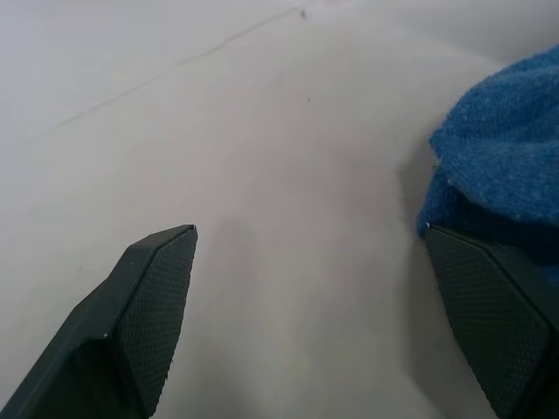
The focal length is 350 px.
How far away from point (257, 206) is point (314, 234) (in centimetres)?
2.4

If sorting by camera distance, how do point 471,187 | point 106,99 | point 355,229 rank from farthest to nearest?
1. point 106,99
2. point 355,229
3. point 471,187

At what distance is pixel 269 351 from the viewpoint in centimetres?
9.1

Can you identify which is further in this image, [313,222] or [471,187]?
[313,222]

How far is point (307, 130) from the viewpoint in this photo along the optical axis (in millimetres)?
143

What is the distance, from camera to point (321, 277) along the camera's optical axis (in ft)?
0.34

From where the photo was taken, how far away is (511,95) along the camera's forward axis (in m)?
0.11

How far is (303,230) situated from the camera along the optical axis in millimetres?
114

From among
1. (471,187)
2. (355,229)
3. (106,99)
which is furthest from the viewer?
(106,99)

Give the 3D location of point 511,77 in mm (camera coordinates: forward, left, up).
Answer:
(115, -78, 45)

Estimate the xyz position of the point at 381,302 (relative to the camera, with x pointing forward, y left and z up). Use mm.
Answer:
(97, -29, -26)

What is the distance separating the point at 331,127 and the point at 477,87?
53mm

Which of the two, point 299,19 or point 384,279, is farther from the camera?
point 299,19

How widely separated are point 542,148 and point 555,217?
1.9 centimetres

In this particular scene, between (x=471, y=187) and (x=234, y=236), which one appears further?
(x=234, y=236)

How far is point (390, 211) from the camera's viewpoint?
0.11m

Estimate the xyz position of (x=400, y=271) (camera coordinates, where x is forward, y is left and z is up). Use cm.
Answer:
(10.2, -3.6, -1.8)

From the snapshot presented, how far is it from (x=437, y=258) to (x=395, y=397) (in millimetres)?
37

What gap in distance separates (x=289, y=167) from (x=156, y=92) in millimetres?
101

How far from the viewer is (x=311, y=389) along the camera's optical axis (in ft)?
0.28

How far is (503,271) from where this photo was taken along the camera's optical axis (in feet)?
0.22

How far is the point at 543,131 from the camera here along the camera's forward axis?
0.10 meters
